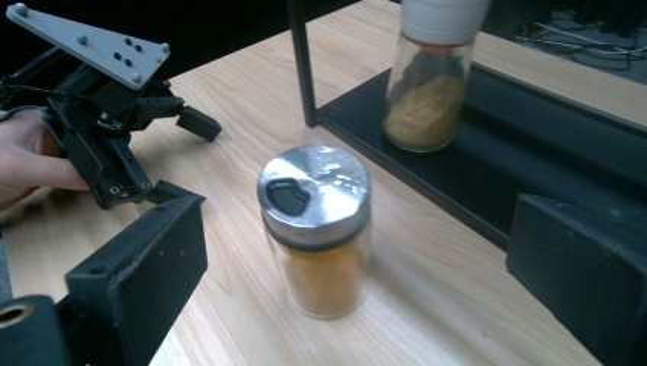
Prompt: How far back from the lens is the silver shaker lid seen at [316, 229] (centimeters)? Number only.
Response: 13.2

Prompt: How far should the jaws open to grab the silver shaker lid seen at [316, 229] (centimeters)? Number only.
Response: 4.6

Prompt: The white lid seen at [443, 20] — depth (centimeters)? Number only.
Response: 21.0

